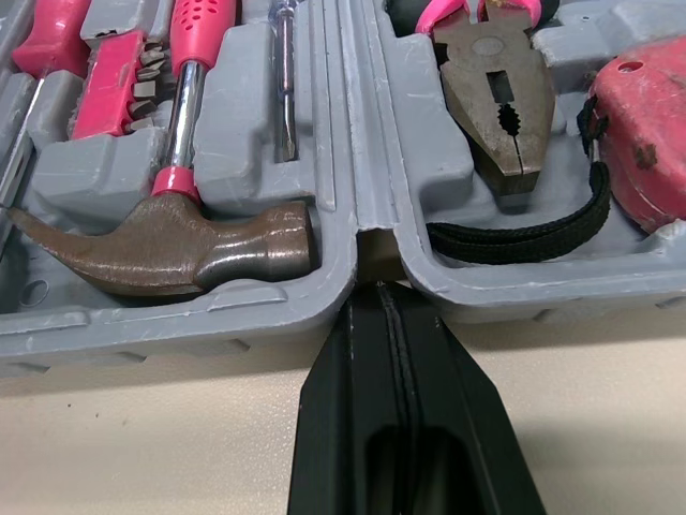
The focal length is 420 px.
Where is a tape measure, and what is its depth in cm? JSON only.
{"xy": [643, 140], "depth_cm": 8.8}
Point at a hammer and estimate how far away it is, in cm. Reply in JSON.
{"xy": [172, 252], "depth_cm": 9.2}
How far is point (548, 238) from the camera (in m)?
0.09
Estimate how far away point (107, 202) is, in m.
0.11
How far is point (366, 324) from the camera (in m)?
0.07
